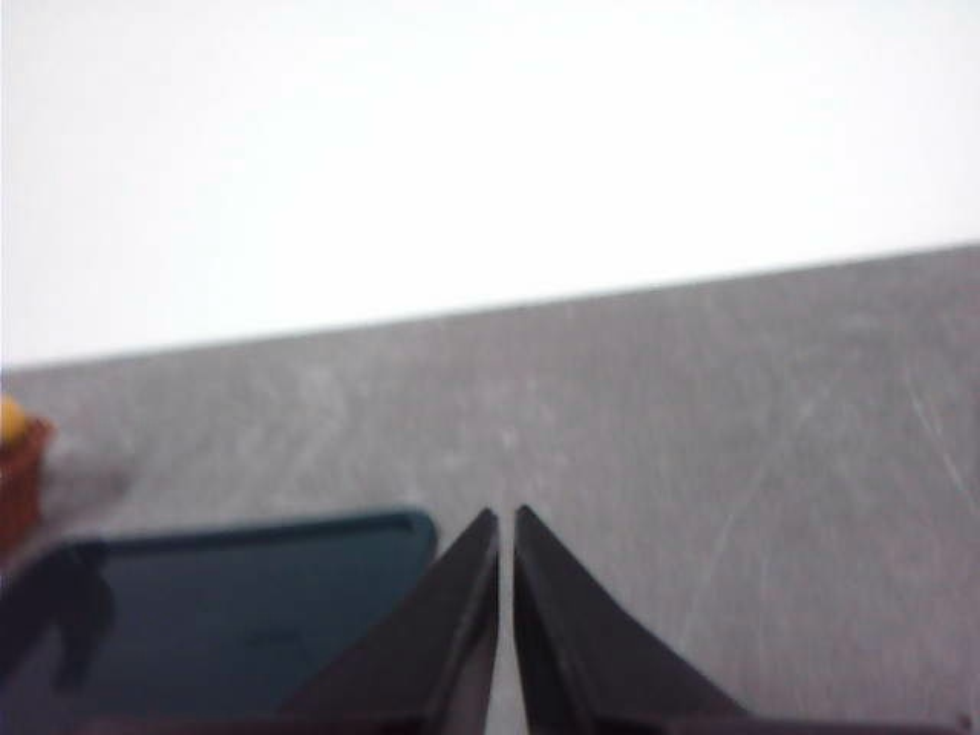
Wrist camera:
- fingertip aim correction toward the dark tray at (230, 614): left by 15.0cm / down by 19.4cm
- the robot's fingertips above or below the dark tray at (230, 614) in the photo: above
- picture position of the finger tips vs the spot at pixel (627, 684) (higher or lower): higher
